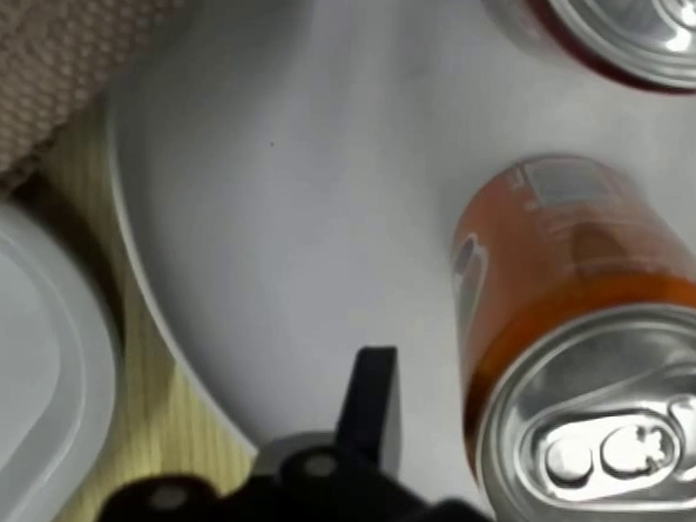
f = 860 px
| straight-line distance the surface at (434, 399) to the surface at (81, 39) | 13 cm. |
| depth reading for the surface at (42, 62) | 18 cm. |
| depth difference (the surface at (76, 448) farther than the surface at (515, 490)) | 10 cm. |
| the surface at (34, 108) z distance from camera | 19 cm. |
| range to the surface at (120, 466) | 27 cm. |
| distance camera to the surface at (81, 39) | 18 cm. |
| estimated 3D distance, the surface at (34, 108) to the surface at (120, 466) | 13 cm. |
